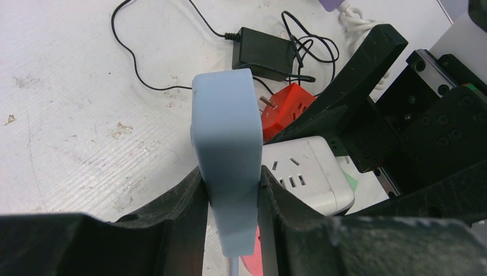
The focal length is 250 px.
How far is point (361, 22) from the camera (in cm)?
36.6
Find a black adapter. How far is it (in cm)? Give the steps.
Location: (262, 51)
Edges: (257, 76), (269, 34)
Apparent span = √((269 - 257)² + (76 - 34)²) = 44 px
Actual span ≈ 5.1 cm
Depth = focal length · actual span / apparent span = 250 · 5.1 / 44 = 29.0 cm
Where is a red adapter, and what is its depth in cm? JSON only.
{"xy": [289, 102], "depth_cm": 26.8}
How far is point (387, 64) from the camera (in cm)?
15.5
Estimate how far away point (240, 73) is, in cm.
11.0
